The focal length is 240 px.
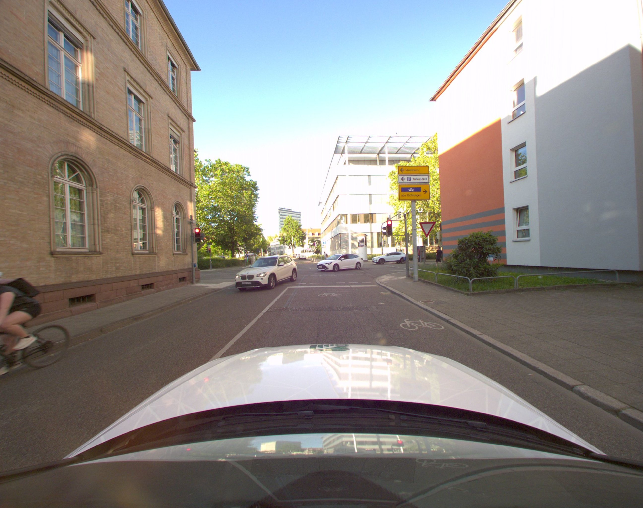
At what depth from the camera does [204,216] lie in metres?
37.1

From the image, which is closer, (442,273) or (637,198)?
(637,198)

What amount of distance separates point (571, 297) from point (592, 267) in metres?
3.62

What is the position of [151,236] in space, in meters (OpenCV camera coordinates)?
(-7.80, -0.73, 10.77)

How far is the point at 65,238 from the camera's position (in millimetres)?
7081

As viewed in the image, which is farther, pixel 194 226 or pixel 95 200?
pixel 194 226

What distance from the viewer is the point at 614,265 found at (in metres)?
7.73

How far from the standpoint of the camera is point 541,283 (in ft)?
25.4

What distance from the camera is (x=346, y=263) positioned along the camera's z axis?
66.6ft

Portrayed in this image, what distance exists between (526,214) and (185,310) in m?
14.6

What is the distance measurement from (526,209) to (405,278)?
20.8ft

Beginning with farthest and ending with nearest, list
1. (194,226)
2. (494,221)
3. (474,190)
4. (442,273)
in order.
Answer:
(194,226)
(474,190)
(494,221)
(442,273)

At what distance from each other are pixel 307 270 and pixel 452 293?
14.4 m

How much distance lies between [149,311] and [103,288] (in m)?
2.14

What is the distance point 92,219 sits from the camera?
306 inches

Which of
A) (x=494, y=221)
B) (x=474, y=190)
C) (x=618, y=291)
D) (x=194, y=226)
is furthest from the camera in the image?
(x=194, y=226)

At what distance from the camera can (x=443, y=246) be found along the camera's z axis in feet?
56.0

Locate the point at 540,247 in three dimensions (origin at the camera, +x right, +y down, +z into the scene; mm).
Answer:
(9032, -199, 10150)

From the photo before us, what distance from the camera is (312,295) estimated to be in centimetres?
878

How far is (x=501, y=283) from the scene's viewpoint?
7.92 m

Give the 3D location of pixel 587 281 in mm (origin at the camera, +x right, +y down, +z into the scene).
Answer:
(8229, 909, 7583)

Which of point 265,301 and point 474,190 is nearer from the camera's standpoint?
point 265,301

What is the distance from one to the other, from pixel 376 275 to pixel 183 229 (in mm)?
12012
